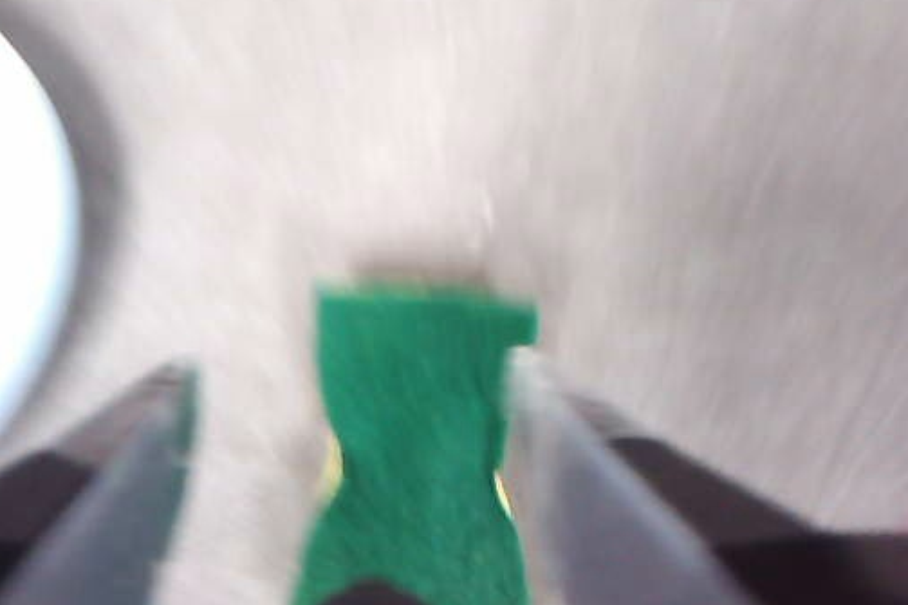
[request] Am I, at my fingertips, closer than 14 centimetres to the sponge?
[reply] yep
